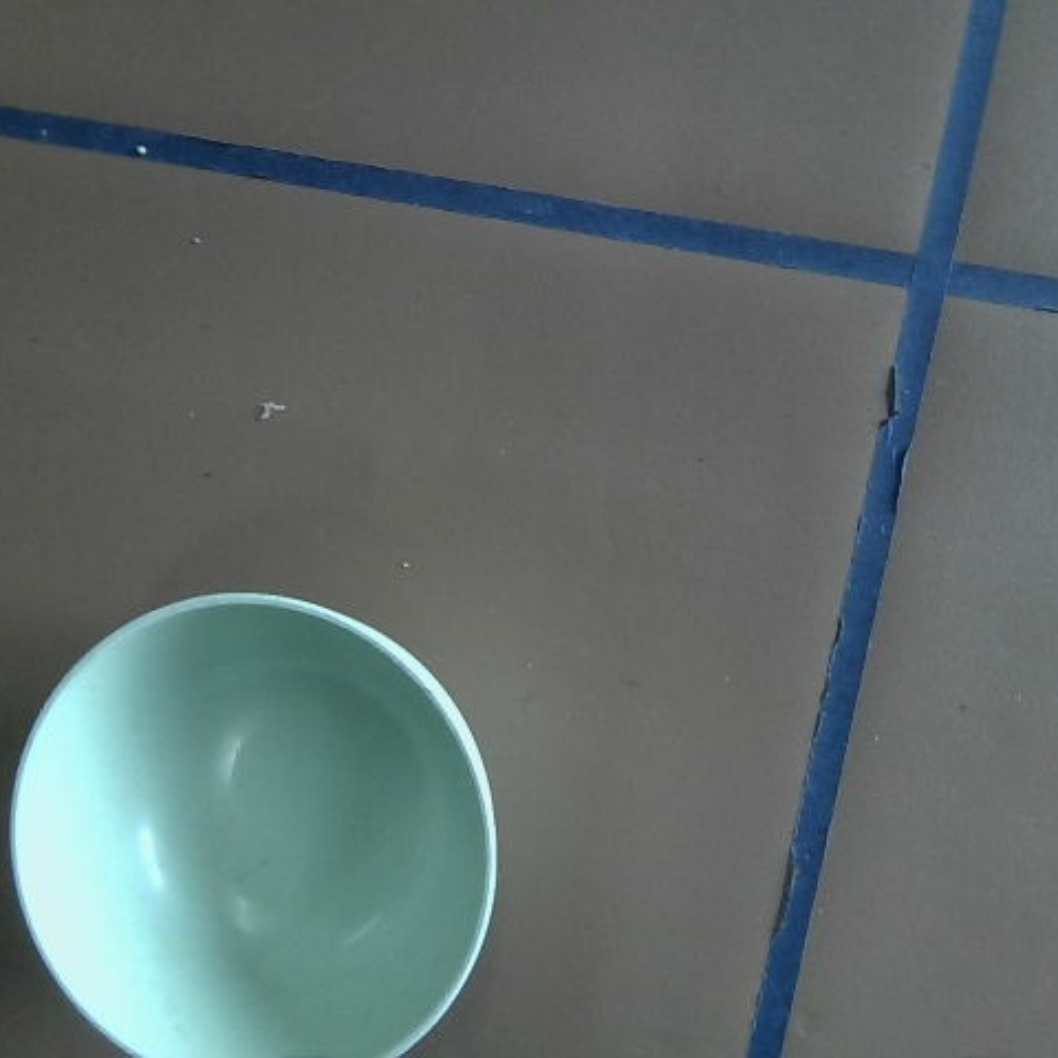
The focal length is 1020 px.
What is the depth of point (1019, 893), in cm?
29.9
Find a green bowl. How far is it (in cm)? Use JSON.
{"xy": [252, 821], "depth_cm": 31.3}
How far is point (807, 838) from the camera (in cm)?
30.5
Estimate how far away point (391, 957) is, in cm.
29.1
